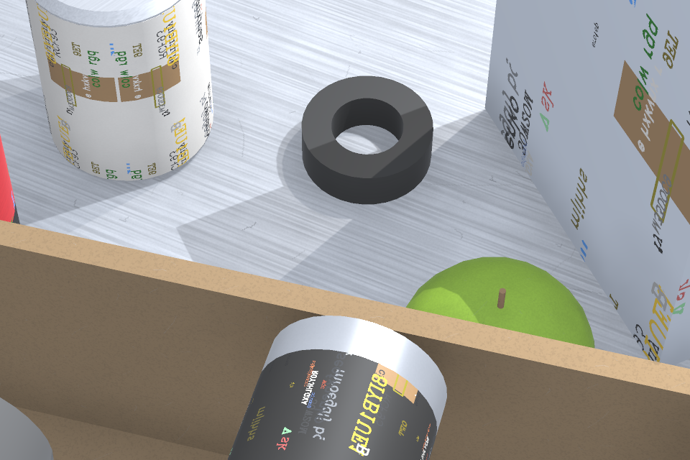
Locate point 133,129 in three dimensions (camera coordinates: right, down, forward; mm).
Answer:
(-90, -43, 797)

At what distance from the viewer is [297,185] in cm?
83.1

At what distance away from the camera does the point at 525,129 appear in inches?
32.21

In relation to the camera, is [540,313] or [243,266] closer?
[540,313]

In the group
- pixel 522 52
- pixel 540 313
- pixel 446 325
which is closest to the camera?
pixel 446 325

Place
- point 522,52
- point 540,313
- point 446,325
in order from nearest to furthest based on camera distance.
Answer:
point 446,325 → point 540,313 → point 522,52

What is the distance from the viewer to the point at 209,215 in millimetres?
821

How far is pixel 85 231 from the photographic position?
81.5 centimetres

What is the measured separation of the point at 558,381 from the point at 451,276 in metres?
0.092

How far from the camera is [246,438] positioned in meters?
0.606

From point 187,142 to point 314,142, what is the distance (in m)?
0.056

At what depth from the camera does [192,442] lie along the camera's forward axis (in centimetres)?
74.6

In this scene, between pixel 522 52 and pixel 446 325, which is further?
pixel 522 52

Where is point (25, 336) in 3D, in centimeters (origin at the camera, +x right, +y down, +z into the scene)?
(-12.1, 4.1, 71.2)

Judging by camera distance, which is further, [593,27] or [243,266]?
[243,266]

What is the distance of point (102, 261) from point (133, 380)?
75 mm

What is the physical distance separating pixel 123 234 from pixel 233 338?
15.5cm

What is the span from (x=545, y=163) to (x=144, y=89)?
0.175 m

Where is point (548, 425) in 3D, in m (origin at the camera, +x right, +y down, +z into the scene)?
(0.072, 0.070, 0.668)

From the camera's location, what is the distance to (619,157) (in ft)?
2.410

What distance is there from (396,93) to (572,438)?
0.223m

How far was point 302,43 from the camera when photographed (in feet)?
2.888

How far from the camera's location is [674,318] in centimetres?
74.3
